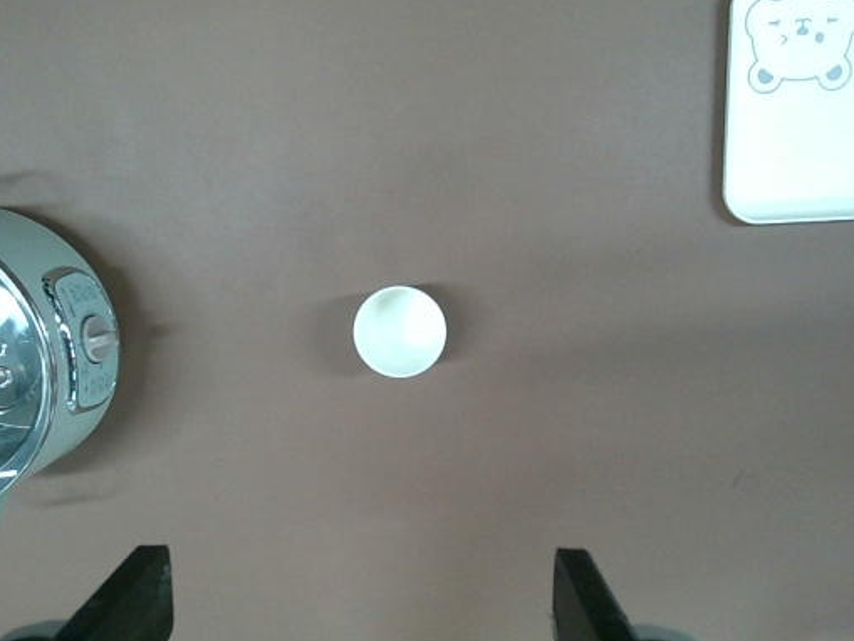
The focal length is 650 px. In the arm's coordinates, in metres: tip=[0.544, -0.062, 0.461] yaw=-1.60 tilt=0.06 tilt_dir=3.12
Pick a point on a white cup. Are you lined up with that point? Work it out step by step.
White cup: at (400, 326)
Where the gripper would land: (391, 339)
Gap right in the image ≈ 0.008 m
Gap up in the image ≈ 0.011 m
Image right, in the arm's axes = (cos(yaw), sin(yaw)) = (cos(-1.60), sin(-1.60)) = (-0.029, -1.000)
Image up, in the arm's axes = (-sin(yaw), cos(yaw)) = (1.000, -0.029)
Move = gap right * image right + gap up * image up = 0.008 * (-0.029, -1.000) + 0.011 * (1.000, -0.029) = (0.011, -0.008) m
Target = tip + move = (0.544, -0.062) + (0.011, -0.008) = (0.555, -0.070) m
Length of the move = sqrt(0.011^2 + (-0.008)^2) = 0.014 m
Lined up (within 0.02 m)? 0.014 < 0.02, so yes
